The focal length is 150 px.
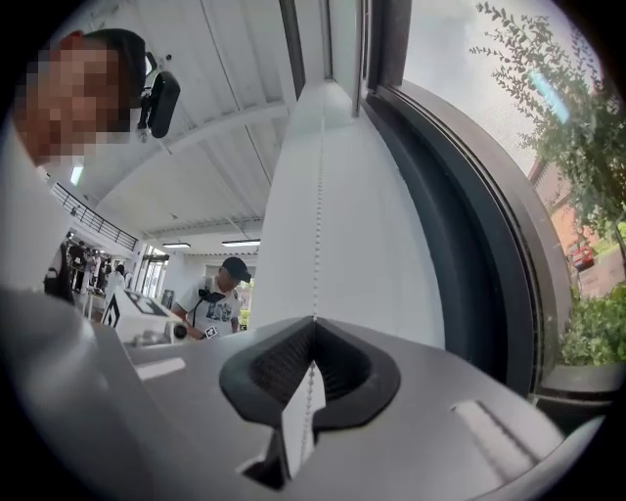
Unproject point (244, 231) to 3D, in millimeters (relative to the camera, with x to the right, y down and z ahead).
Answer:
(-1494, -358, 2920)

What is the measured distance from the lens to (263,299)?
0.165 metres

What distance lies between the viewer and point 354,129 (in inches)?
11.67

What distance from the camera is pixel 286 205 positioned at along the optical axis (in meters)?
0.215

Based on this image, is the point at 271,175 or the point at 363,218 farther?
the point at 271,175

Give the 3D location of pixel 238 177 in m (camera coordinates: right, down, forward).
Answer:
(-1.114, -1.028, 1.880)

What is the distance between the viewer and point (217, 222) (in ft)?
9.654

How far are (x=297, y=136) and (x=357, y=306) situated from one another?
37.4 cm

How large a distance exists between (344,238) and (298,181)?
0.128 meters

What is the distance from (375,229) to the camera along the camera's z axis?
0.187 m

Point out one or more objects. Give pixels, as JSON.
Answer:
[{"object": "chain", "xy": [320, 197]}]

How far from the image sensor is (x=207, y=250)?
3.824 meters

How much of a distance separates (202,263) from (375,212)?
5.068 metres

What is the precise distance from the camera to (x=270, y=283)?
0.172 metres

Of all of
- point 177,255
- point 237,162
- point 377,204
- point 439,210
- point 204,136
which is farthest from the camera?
point 177,255

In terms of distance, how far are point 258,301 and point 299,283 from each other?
5.5 centimetres

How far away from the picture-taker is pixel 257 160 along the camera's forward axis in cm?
165.9

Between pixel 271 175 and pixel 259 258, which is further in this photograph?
pixel 271 175
